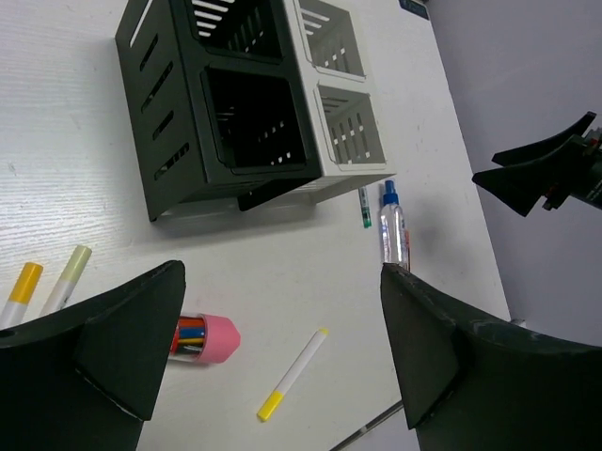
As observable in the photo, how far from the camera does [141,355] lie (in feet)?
0.36

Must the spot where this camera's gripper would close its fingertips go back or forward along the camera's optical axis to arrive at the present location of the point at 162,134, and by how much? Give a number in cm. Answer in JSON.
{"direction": "forward", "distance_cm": 14.3}

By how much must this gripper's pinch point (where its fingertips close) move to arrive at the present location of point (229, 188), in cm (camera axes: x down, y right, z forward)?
(-5.2, -5.1, 17.5)

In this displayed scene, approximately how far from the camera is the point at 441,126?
72.9 centimetres

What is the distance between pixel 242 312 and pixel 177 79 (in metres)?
0.23

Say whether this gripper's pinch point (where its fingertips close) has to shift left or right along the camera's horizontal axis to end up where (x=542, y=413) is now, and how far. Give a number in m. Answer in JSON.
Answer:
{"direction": "right", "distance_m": 0.043}

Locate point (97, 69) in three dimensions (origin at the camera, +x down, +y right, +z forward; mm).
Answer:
(-150, -184, 343)

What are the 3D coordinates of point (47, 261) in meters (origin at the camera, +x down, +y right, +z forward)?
(0.026, -0.196, 0.291)

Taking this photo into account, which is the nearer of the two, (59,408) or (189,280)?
(59,408)

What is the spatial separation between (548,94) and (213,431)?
79.8 centimetres

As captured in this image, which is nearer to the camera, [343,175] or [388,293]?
[388,293]

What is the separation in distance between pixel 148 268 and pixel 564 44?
2.632 feet

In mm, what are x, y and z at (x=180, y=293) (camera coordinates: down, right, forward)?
(25, -44, 144)

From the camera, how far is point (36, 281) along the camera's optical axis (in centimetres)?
28.1

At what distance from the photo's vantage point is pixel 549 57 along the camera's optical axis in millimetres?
687

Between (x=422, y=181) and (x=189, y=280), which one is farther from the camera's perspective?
(x=422, y=181)

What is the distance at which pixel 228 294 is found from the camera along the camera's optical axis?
15.01 inches

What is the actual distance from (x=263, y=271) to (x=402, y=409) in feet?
0.94

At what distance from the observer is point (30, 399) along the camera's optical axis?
2.52 inches

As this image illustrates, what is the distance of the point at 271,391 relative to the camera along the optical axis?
39.0 cm

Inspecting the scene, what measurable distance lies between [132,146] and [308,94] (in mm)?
173

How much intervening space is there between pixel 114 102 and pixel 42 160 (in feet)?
0.28

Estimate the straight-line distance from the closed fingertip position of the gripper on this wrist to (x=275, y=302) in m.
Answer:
0.27

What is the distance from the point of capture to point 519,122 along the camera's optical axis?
73.7cm

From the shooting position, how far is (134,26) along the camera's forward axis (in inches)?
12.05

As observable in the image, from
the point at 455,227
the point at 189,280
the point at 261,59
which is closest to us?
the point at 261,59

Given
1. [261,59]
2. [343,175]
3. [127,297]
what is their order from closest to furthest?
[127,297]
[261,59]
[343,175]
